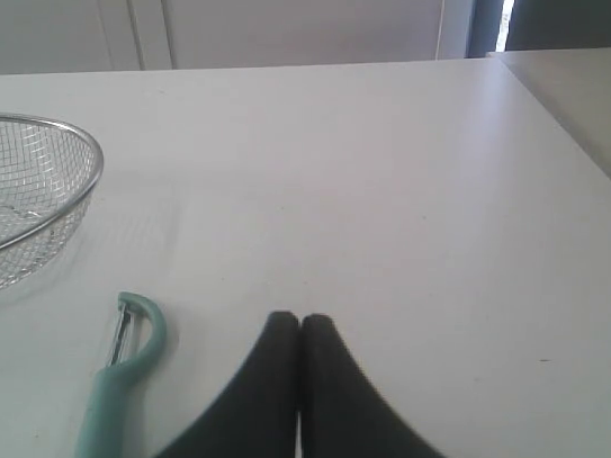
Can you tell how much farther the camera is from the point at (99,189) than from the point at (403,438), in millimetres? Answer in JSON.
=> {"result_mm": 398}
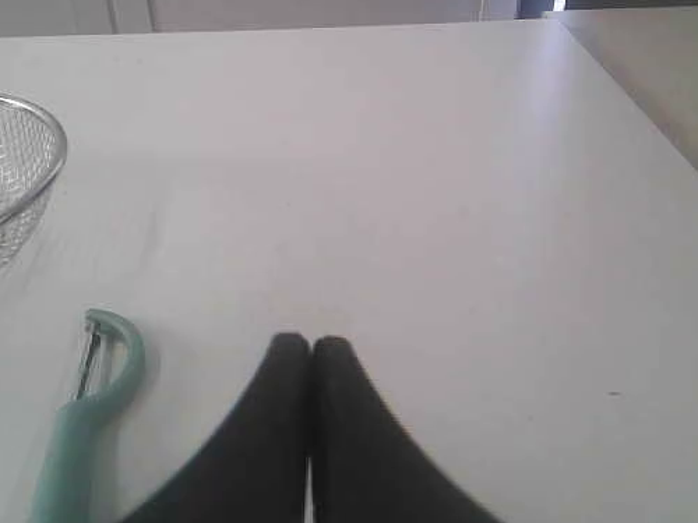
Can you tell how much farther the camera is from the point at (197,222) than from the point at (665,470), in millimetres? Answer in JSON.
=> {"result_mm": 132}
